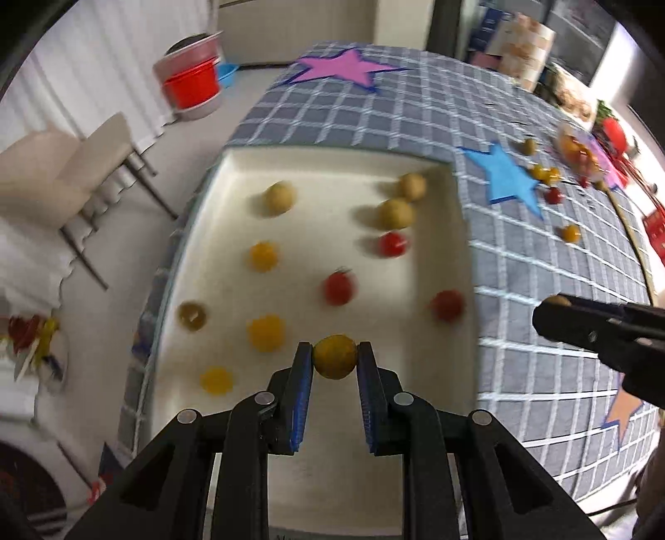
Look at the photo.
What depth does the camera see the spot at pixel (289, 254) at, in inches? 7.7 inches
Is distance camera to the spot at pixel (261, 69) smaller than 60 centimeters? no
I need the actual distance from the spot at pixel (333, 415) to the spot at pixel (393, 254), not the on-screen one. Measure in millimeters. 121 millimeters
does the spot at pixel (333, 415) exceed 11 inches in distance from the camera no
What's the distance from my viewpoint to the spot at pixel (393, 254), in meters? 0.184 meters
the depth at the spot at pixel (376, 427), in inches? 2.8 inches
